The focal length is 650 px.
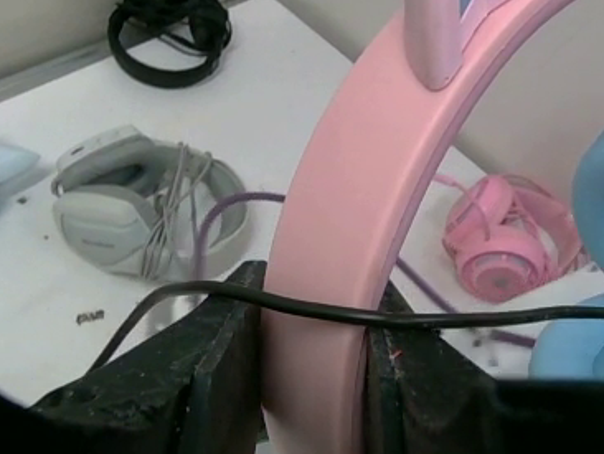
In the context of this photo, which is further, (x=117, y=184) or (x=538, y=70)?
(x=538, y=70)

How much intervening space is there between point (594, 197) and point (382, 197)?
12.8 centimetres

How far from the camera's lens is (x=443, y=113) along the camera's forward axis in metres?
0.101

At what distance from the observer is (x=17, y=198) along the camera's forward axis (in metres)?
0.752

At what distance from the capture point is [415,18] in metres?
0.100

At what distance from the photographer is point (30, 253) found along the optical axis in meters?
0.717

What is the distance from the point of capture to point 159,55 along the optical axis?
36.54 inches

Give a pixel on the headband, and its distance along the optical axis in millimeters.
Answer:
(357, 151), 109 millimeters

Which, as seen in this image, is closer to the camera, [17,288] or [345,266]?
[345,266]

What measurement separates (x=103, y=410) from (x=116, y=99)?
84.8 cm

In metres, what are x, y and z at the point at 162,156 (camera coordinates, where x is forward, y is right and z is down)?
(0.757, -0.160, -0.082)

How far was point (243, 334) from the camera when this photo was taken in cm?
11.2

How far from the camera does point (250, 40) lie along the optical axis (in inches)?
39.04

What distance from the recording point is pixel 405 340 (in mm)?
99

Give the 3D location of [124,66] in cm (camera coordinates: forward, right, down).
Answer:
(88.4, -23.9, -21.7)

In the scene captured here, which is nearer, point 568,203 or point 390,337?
point 390,337

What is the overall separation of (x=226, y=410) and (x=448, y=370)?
33mm

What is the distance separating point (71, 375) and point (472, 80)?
62.9 centimetres

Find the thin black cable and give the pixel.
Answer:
[555, 314]
